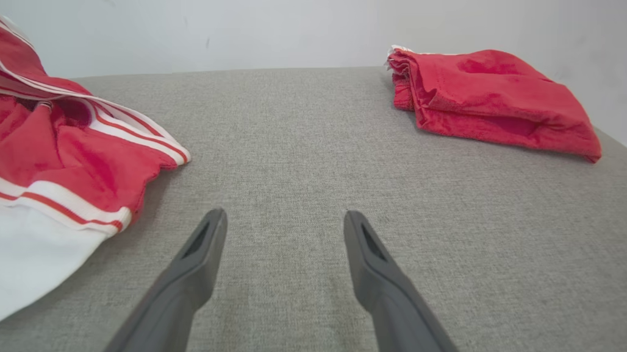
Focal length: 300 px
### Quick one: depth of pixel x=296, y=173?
0.203 m

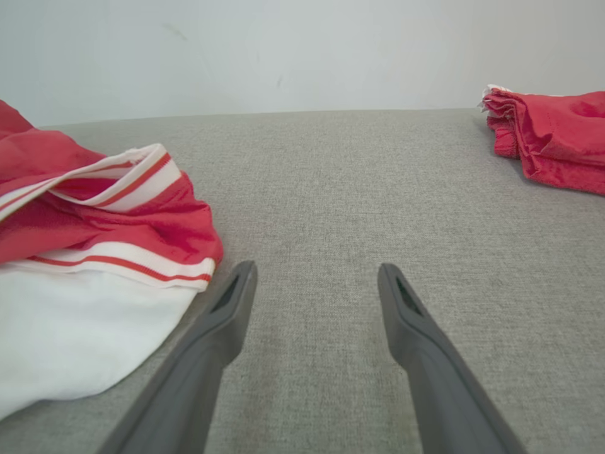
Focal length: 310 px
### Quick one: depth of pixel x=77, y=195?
0.160 m

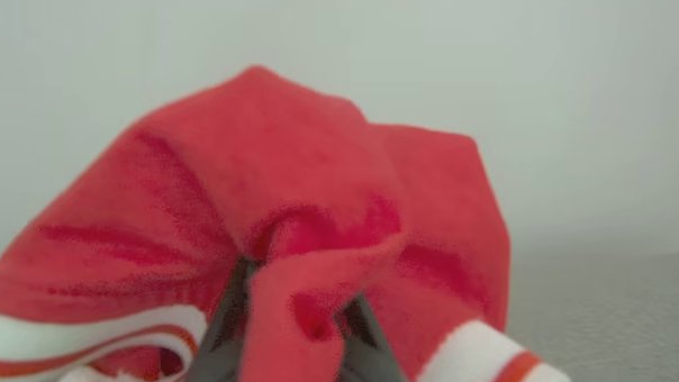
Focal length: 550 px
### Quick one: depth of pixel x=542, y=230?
0.684 m

